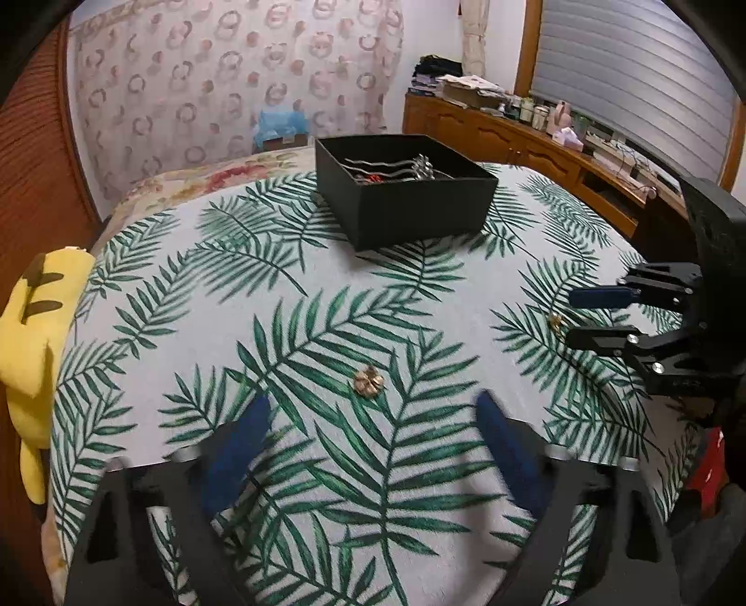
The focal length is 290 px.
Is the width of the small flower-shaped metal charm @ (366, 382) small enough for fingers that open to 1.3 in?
yes

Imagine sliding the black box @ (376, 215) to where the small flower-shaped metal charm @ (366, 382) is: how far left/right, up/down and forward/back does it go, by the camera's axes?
left 0.2 in / down 4.1 in / back 1.9 in

